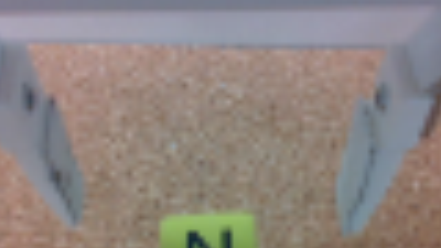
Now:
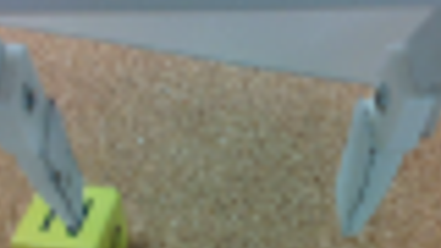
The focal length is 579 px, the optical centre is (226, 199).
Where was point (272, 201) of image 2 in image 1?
[393, 194]
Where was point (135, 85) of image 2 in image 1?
[189, 92]
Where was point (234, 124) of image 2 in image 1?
[314, 116]
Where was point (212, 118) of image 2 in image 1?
[288, 114]
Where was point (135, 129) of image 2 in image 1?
[209, 140]
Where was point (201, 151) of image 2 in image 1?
[291, 152]
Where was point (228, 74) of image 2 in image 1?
[285, 64]
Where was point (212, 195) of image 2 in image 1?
[324, 199]
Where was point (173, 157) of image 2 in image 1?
[264, 164]
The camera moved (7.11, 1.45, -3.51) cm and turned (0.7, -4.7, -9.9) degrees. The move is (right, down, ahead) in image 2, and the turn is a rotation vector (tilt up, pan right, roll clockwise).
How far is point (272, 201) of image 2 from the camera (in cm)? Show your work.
In image 1: (393, 194)
Lens distortion: small
Corrected for the turn = (393, 194) rotated by (-0.7, 4.7, 9.9) degrees = (443, 235)
Disparity in x = 443 - 272 = 171 px
Pixels from centre = 443 - 226 = 217 px
Depth = (focal length × move right - pixels from centre × move ahead) / disparity = (579 × 7.11 - 217 × (-3.51)) / 171 = (4116.69 - (-761.67)) / 171 = 4878.36 / 171 = 28.5 cm
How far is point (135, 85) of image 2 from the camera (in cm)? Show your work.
In image 1: (189, 92)
Lens distortion: small
Corrected for the turn = (189, 92) rotated by (-0.7, 4.7, 9.9) degrees = (255, 99)
Disparity in x = 255 - 135 = 120 px
Pixels from centre = 255 - 226 = 29 px
Depth = (focal length × move right - pixels from centre × move ahead) / disparity = (579 × 7.11 - 29 × (-3.51)) / 120 = (4116.69 - (-101.79)) / 120 = 4218.48 / 120 = 35.2 cm
